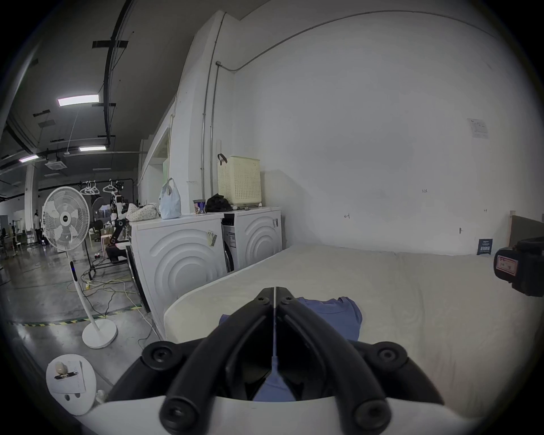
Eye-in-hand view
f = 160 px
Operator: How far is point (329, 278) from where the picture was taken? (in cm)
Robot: Around 72.7 centimeters.
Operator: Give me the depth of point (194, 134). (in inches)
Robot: Around 64.9 inches.
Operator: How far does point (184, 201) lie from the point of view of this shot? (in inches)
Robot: Around 69.2 inches.
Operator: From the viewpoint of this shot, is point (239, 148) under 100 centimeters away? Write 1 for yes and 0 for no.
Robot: 0
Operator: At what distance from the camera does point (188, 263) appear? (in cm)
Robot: Around 81.2 centimeters.
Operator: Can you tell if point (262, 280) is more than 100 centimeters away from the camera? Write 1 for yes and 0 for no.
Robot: 0
